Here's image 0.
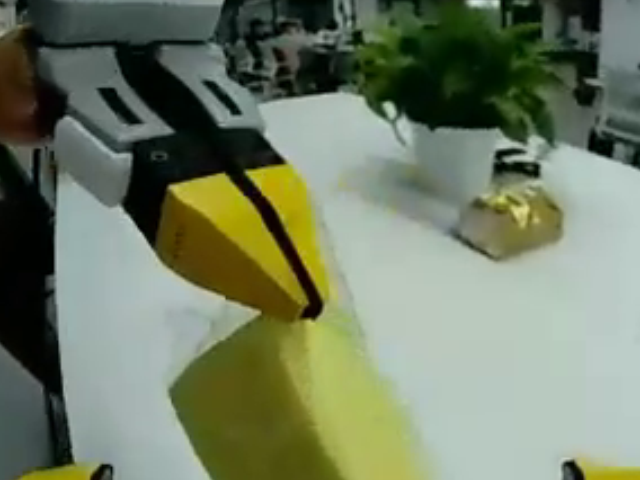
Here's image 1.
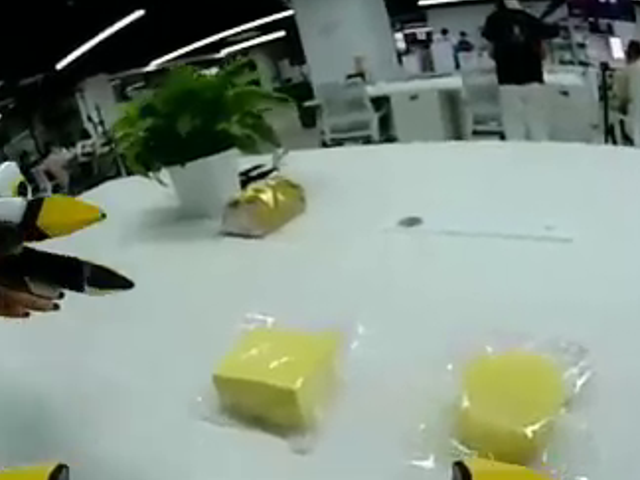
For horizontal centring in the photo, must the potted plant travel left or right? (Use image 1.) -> right
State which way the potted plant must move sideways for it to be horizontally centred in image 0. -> left
